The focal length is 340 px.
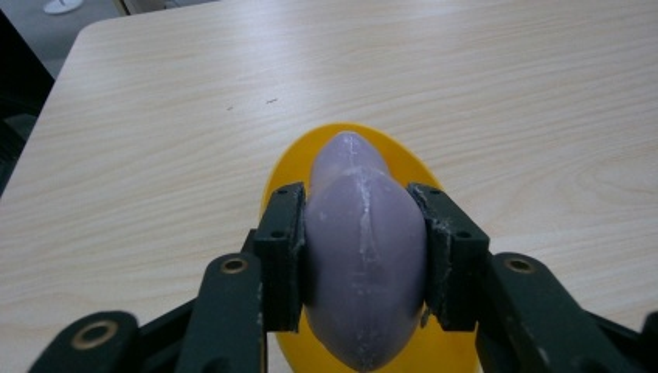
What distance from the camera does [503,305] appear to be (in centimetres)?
6.1

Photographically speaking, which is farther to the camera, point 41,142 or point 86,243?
point 41,142

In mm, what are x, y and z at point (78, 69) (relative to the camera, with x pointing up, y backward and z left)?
(106, -301, 226)

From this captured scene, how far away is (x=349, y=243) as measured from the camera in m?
0.073

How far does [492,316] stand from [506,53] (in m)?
0.294

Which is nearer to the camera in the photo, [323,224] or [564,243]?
[323,224]

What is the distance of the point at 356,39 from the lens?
0.315 m

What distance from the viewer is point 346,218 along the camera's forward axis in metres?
0.076

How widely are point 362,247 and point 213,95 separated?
0.785 ft

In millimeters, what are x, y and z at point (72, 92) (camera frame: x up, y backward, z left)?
(79, -280, 215)

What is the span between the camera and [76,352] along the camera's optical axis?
0.166 ft

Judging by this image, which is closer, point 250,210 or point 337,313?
point 337,313

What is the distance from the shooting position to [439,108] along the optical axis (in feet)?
0.831

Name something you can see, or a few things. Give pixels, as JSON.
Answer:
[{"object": "yellow dish", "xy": [407, 159]}]

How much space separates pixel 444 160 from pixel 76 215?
23.3cm

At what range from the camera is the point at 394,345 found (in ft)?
0.250

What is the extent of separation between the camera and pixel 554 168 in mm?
215

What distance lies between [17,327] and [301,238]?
0.178 meters
